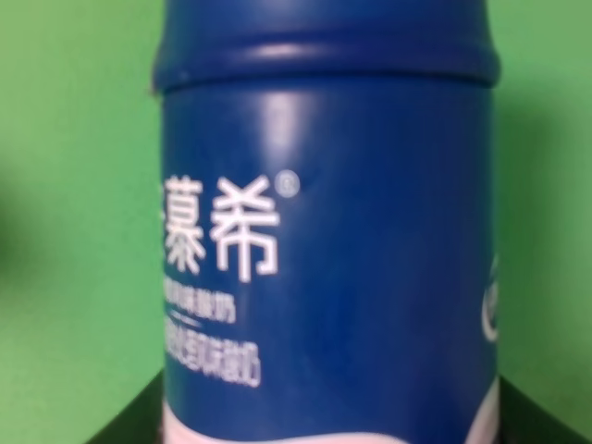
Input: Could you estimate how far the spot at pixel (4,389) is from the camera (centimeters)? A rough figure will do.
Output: 19 centimeters.
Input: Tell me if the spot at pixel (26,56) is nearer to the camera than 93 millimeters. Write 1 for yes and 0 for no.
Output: 0
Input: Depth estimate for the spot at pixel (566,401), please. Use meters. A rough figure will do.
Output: 0.19 meters.
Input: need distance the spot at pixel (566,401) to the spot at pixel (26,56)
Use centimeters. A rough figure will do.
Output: 21 centimeters.
